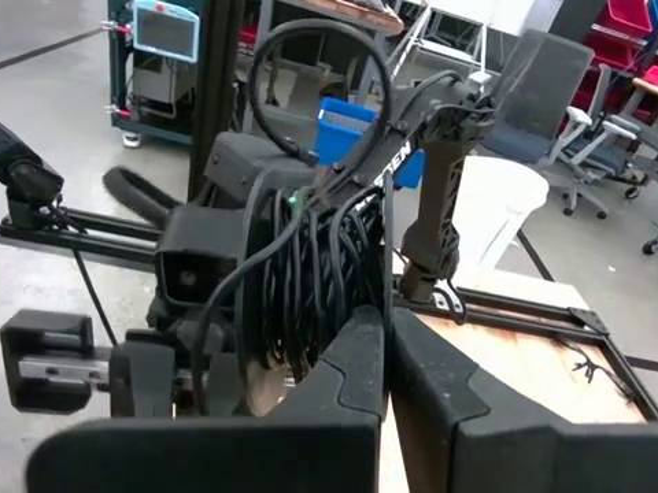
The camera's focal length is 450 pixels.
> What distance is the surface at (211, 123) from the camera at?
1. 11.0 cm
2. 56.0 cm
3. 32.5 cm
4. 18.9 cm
2. 56.0 cm
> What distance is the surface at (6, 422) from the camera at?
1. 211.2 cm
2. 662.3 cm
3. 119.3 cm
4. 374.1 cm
3. 119.3 cm
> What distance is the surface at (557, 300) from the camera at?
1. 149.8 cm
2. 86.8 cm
2. 86.8 cm
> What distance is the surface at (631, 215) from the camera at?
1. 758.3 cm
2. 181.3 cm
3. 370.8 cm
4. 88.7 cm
3. 370.8 cm
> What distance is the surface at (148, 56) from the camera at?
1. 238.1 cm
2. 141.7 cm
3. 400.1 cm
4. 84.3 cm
1. 238.1 cm
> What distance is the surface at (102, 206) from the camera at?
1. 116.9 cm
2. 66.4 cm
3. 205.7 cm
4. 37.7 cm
3. 205.7 cm
